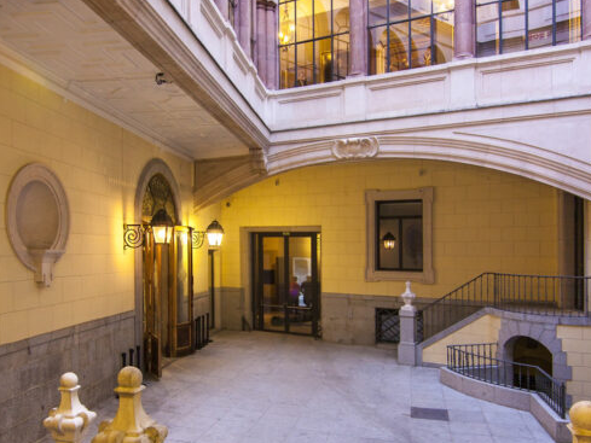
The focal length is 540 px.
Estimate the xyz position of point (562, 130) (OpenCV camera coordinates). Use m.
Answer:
(4.33, -1.48, 10.13)

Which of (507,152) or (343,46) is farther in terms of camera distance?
(343,46)

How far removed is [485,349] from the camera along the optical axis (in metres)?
10.9

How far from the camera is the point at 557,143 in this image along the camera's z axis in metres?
10.1

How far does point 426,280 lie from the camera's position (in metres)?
13.4

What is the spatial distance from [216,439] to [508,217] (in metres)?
9.05

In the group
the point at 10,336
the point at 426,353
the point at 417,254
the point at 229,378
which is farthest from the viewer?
the point at 417,254

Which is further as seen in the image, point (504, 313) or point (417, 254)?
point (417, 254)

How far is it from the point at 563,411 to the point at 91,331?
267 inches

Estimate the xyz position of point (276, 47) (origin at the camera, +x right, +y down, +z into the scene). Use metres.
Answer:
(-0.52, -3.71, 11.92)

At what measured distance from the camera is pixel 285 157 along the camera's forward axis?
39.0 feet

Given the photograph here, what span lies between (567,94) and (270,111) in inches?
210

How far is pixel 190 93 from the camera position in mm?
7187

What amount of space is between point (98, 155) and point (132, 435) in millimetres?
6102

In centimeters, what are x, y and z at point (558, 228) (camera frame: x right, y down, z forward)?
(532, 20, 1246)

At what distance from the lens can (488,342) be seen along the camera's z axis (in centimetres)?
1090

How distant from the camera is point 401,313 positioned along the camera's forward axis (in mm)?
11382

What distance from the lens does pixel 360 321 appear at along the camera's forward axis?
45.2ft

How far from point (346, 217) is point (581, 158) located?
5.46 m

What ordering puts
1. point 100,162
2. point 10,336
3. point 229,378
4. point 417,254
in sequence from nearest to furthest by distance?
point 10,336
point 100,162
point 229,378
point 417,254

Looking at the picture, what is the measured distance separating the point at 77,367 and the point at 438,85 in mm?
8271

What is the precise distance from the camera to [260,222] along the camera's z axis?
48.8ft

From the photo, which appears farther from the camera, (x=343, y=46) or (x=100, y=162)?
(x=343, y=46)
